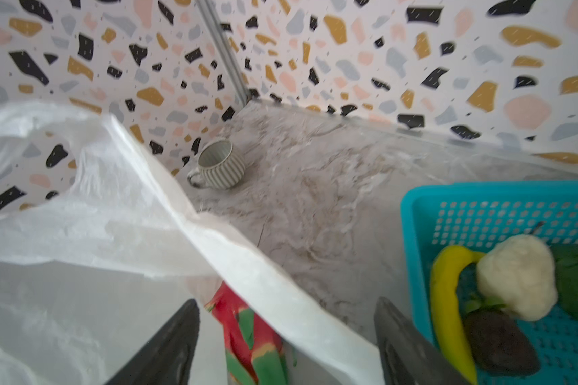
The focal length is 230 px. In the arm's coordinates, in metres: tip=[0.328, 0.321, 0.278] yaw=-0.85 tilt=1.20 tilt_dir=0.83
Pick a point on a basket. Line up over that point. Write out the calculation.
Basket: at (421, 204)
Where the gripper would land: (342, 365)
Offset right in the picture ~ 0.131 m
Offset up in the picture ~ 0.143 m
Picture right, in the arm's axes = (cos(yaw), sin(yaw)) = (cos(-0.85), sin(-0.85)) = (0.660, -0.751)
Picture up, in the arm's axes = (-sin(yaw), cos(yaw)) = (0.751, 0.660)
Move = offset right * picture right + offset up * picture up = 0.131 * (0.660, -0.751) + 0.143 * (0.751, 0.660) = (0.194, -0.004) m
Goal = tip + move = (0.328, 0.321) + (0.194, -0.004) = (0.522, 0.317) m
Length of the move = sqrt(0.194**2 + (-0.004)**2) = 0.194 m
Lined up before the move (within 0.02 m)? 0.194 >= 0.02, so no
